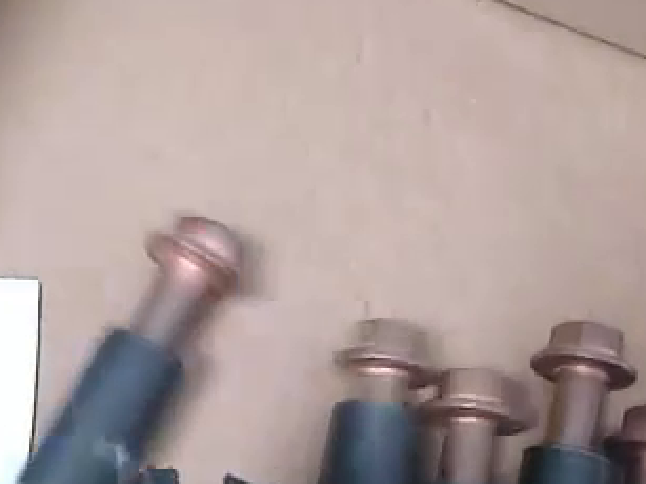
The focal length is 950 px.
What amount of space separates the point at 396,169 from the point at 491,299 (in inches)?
1.43

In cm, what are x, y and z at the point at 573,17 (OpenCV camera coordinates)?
(6.0, -5.3, 24.0)

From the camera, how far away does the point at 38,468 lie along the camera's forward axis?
0.548ft

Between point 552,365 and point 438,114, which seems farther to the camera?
point 438,114

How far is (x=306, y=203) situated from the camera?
21.1cm

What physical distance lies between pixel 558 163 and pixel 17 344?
131mm

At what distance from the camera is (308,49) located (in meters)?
0.226

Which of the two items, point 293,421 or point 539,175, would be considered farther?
point 539,175

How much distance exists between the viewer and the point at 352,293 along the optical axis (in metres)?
0.206

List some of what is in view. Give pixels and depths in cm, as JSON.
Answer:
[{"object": "black sleeve", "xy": [118, 392], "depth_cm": 17.4}, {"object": "box floor", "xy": [409, 148], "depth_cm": 22.3}]

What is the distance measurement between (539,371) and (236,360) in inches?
2.51

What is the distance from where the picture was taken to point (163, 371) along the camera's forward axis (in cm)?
17.9

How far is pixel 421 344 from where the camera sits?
0.203m

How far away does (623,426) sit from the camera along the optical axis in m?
0.197

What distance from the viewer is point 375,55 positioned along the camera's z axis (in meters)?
0.229

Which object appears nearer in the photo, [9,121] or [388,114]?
[9,121]

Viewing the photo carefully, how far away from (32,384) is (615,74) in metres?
0.158

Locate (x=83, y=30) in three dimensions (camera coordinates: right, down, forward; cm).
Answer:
(-5.3, -4.7, 21.3)
